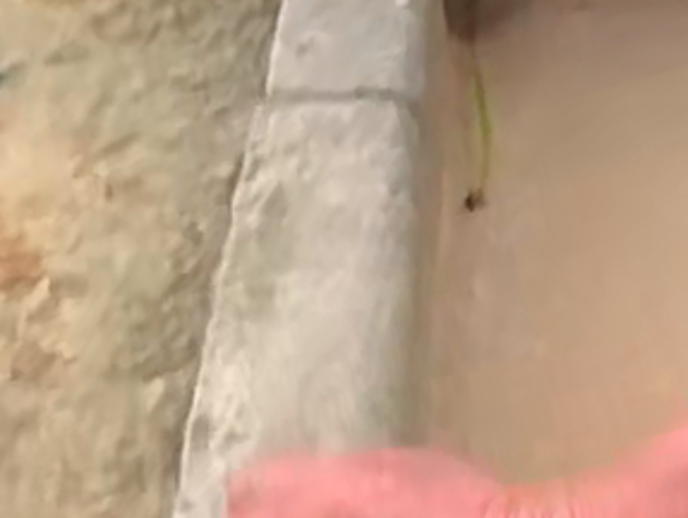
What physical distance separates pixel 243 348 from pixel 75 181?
0.295 m

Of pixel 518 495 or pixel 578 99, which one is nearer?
pixel 518 495

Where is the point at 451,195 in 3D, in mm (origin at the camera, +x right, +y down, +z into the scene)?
(69, -41, 969)

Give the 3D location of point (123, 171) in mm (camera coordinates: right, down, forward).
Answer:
(-131, -52, 921)

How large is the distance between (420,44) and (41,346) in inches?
10.76

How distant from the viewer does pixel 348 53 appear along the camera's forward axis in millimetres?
856

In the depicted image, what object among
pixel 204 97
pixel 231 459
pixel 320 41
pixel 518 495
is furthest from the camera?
pixel 204 97

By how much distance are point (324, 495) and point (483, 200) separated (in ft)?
1.824

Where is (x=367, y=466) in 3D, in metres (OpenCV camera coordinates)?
(0.007, 0.060, 0.436)

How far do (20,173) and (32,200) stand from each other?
27 mm

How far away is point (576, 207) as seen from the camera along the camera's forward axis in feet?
3.150

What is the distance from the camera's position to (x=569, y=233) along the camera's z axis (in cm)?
94.9

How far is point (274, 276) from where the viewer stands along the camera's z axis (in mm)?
714

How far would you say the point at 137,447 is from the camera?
737 millimetres

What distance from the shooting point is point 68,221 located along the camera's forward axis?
899mm

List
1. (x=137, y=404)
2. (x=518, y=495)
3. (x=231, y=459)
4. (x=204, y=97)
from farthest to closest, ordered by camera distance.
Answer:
(x=204, y=97) > (x=137, y=404) > (x=231, y=459) > (x=518, y=495)

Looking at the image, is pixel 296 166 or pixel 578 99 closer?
pixel 296 166

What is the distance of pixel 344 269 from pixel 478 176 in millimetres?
282

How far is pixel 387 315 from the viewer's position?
2.237 ft

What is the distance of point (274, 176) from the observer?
2.523 feet

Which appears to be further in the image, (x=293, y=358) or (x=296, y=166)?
(x=296, y=166)

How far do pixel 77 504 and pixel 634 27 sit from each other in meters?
0.594

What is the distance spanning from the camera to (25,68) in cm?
103.7
